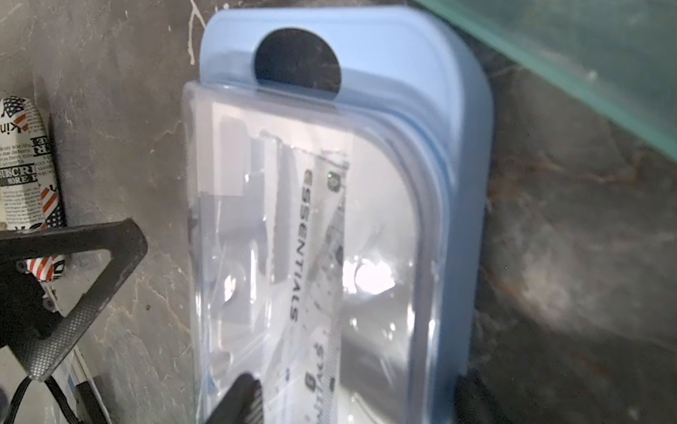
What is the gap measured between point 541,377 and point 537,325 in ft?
0.034

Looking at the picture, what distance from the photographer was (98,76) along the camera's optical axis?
273 mm

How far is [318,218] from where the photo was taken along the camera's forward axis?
103mm

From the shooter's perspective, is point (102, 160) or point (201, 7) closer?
point (201, 7)

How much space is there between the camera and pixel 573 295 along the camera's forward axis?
8.2 cm

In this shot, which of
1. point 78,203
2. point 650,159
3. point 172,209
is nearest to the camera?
point 650,159

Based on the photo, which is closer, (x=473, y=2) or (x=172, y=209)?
(x=473, y=2)

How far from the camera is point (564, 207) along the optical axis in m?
0.079

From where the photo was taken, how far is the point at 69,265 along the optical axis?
0.214 metres

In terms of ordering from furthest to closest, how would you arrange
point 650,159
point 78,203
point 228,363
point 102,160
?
1. point 78,203
2. point 102,160
3. point 228,363
4. point 650,159

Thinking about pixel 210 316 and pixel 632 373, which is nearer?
pixel 632 373

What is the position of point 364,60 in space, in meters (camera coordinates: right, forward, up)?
(0.006, 0.088, 0.030)

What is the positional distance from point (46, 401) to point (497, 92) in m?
0.602

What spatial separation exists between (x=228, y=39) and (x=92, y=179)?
0.787 feet

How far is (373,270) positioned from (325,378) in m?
0.033

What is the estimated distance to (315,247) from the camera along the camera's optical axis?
10.6cm

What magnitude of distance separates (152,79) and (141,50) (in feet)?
0.057

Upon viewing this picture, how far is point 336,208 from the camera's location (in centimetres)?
9.7

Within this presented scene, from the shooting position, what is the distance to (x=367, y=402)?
0.100 metres

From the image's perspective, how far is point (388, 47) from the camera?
0.084m

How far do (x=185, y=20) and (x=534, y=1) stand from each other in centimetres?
14.6

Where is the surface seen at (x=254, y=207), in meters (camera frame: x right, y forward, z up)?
(-0.023, 0.121, 0.002)

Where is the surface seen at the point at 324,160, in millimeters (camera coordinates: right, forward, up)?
(-3, 96, 11)
